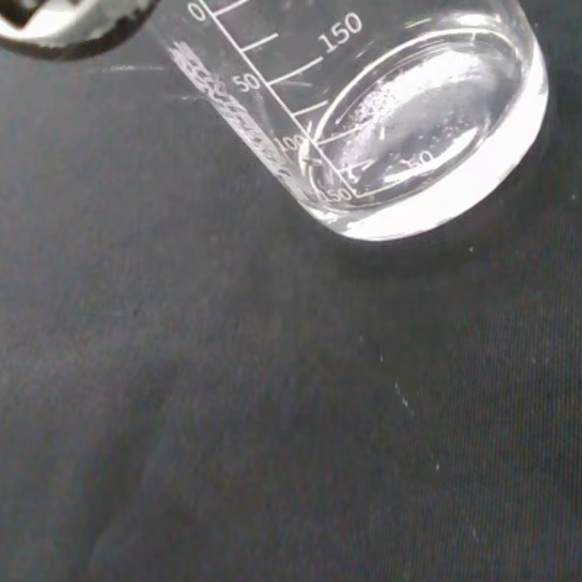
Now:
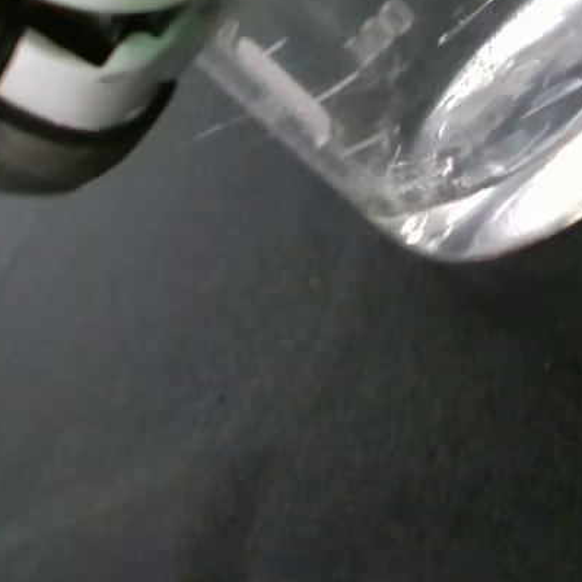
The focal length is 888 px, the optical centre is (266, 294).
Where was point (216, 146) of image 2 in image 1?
[128, 85]
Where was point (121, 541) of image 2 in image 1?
[53, 402]
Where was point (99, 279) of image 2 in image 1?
[11, 175]
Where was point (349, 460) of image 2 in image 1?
[233, 373]
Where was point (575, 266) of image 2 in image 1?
[385, 280]
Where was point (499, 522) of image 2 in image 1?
[322, 425]
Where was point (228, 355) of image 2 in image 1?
[142, 278]
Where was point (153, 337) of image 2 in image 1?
[72, 246]
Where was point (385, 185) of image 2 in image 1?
moved
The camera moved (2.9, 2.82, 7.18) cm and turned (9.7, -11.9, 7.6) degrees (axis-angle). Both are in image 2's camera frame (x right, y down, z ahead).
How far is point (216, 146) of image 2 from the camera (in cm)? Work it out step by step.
Same point in image 1: (128, 85)
Lens distortion: small
Corrected for the turn = (128, 85) rotated by (-9.7, 11.9, -7.6) degrees = (299, 248)
Parallax in y = 248 - 146 = 102 px
Pixels from centre = 248 - 294 = -46 px
Depth = (focal length * move down - pixels from centre * move ahead) / parallax = (888 * 2.82 - (-46) * 7.18) / 102 = (2504.16 - (-330.28)) / 102 = 2834.44 / 102 = 27.8 cm
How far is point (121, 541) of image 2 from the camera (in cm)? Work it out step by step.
Same point in image 1: (53, 402)
Lens distortion: small
Corrected for the turn = (53, 402) rotated by (-9.7, 11.9, -7.6) degrees = (263, 570)
Parallax in x = 263 - 121 = 142 px
Pixels from centre = 263 - 266 = -3 px
Depth = (focal length * move right - pixels from centre * move ahead) / parallax = (888 * 2.9 - (-3) * 7.18) / 142 = (2575.2 - (-21.54)) / 142 = 2596.74 / 142 = 18.3 cm
